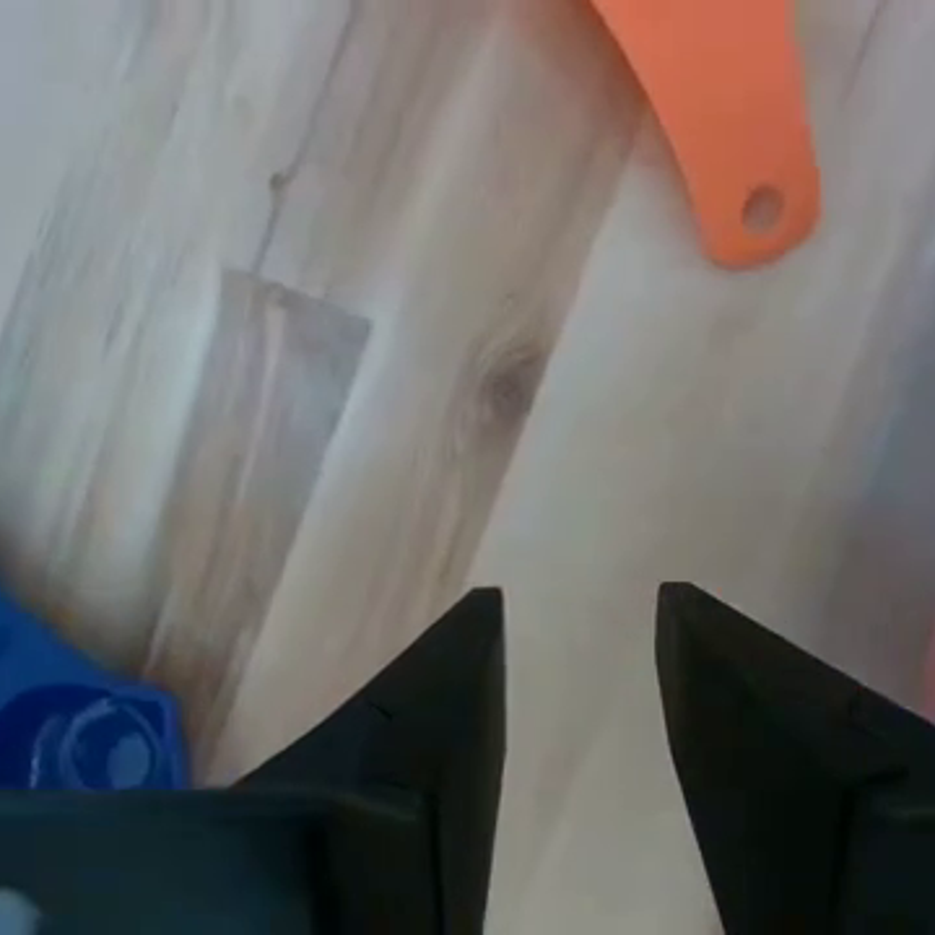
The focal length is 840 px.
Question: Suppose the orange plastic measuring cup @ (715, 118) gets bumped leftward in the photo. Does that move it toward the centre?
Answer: Yes.

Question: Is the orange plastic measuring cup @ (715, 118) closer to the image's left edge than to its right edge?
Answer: No.

